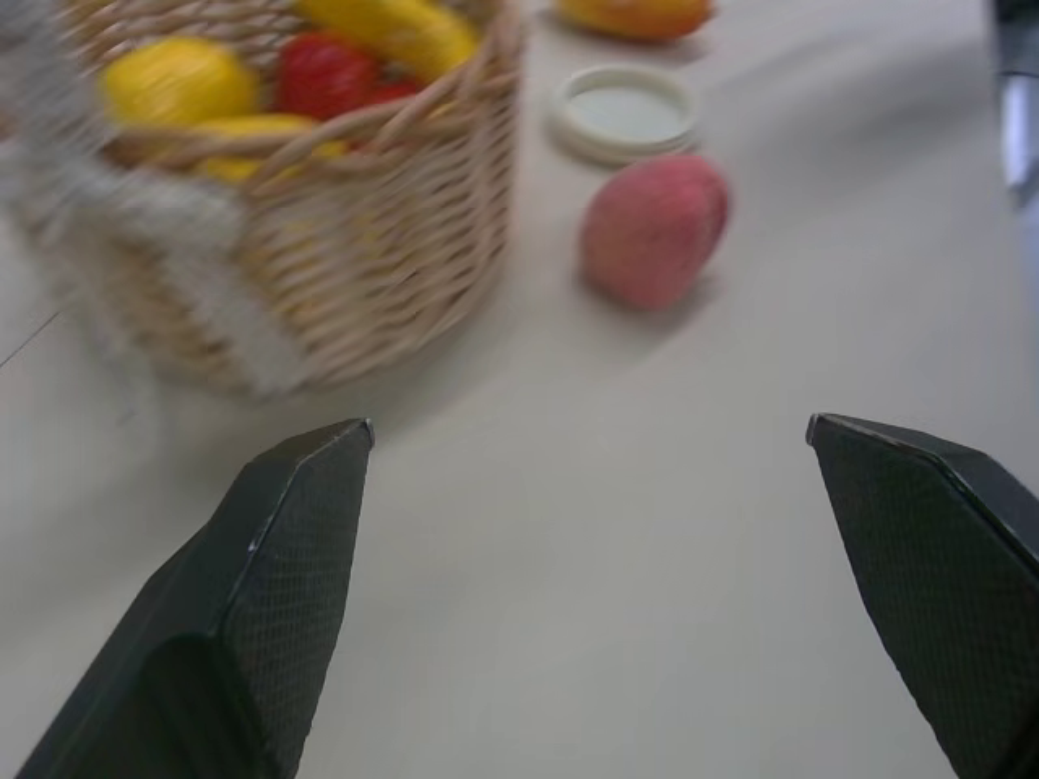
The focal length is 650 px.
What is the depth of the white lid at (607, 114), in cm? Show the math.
Physical span ≈ 8.2 cm
Edge pixels: (551, 114), (695, 114)
Span in pixels = 695 − 551 = 144 px
Distance from the camera = focal length × physical span / span in pixels = 650 × 8.2 / 144 = 37.0 cm
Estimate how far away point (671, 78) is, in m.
0.379
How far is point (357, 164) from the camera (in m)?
0.172
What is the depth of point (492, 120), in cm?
19.7
